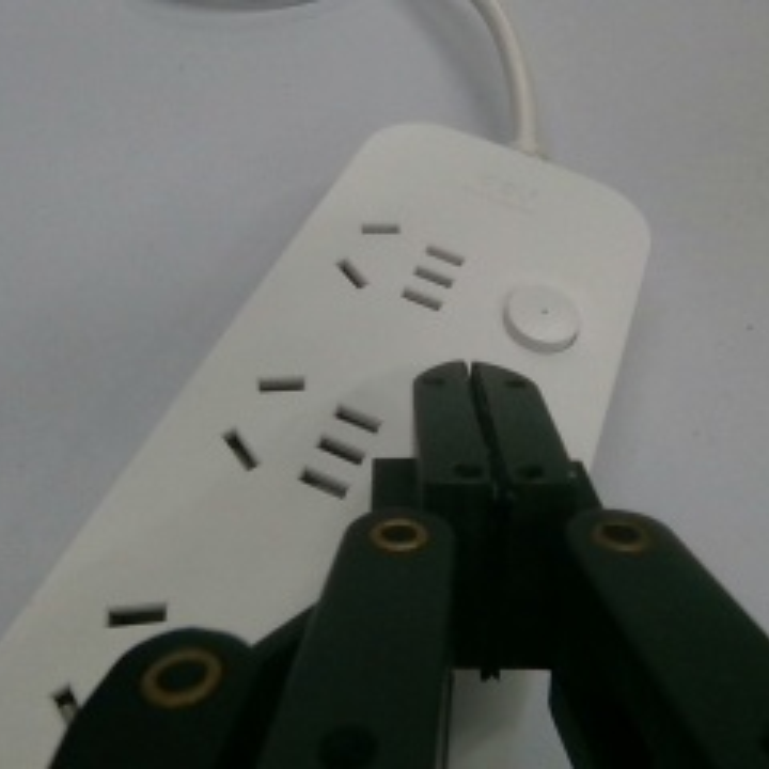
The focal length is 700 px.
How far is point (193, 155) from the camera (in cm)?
19.0
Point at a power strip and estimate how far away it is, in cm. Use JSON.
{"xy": [466, 254], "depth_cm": 13.8}
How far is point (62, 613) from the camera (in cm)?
9.3
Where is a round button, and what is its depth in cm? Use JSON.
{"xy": [539, 312], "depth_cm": 13.0}
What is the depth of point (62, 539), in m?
0.129
